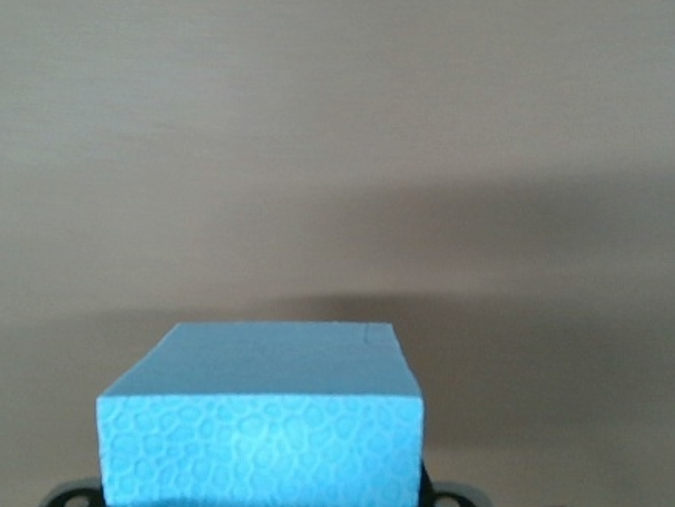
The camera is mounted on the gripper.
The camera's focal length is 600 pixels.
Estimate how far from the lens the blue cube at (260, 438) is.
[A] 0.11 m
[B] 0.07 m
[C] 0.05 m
A

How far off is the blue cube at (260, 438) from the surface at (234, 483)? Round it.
0.01 m

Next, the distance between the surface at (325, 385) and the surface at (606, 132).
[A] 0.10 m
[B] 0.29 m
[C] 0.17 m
C

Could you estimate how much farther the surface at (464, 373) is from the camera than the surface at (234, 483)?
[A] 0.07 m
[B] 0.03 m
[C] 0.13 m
C

